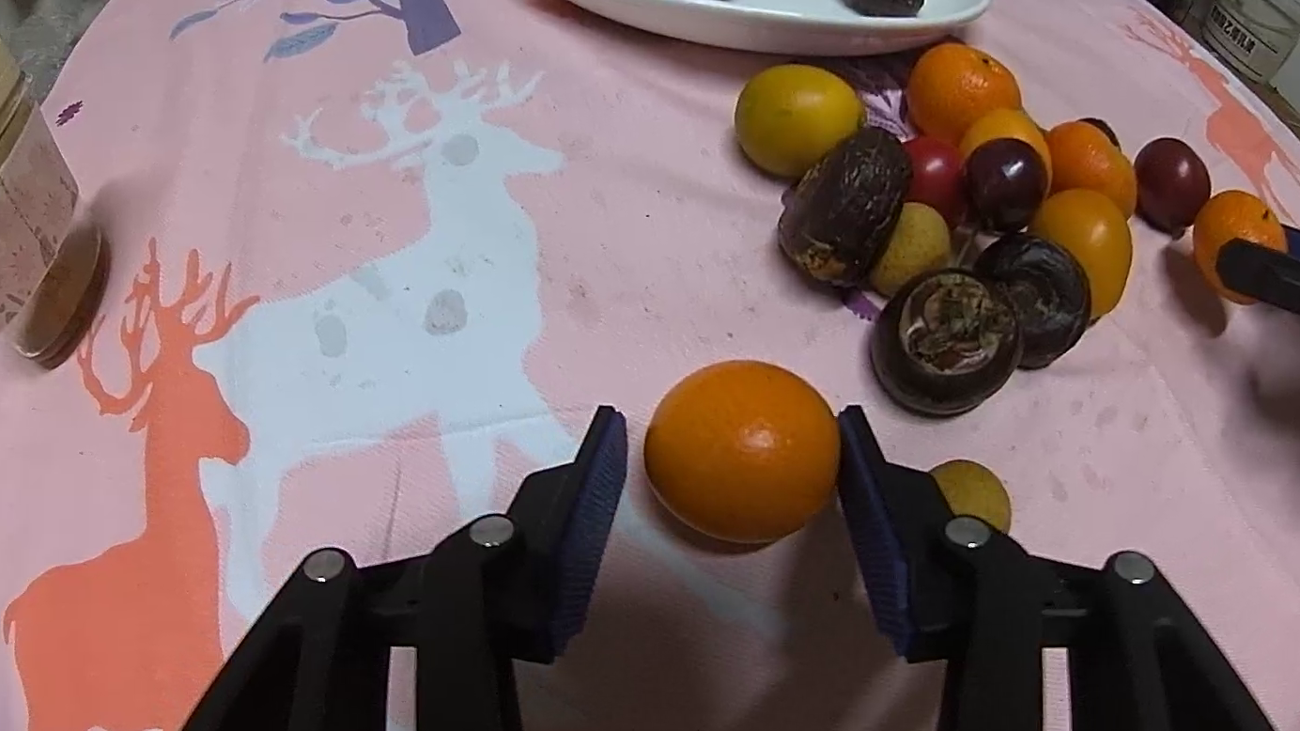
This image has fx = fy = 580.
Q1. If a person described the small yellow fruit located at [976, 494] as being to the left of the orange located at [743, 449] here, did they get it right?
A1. No.

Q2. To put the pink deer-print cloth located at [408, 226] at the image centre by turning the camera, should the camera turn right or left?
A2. Left.

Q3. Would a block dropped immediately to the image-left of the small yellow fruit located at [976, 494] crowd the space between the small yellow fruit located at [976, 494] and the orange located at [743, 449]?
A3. Yes.

